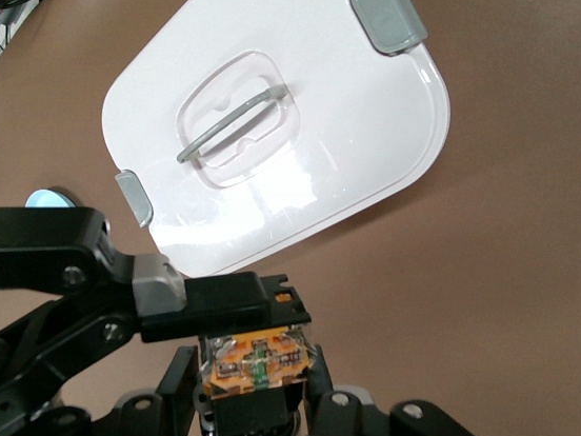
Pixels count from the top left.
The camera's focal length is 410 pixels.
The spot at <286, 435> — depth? roughly 14 centimetres
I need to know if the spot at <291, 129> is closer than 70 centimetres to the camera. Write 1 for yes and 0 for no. 1
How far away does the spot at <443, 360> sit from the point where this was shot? roughly 50 centimetres
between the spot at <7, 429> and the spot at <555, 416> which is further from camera the spot at <555, 416>
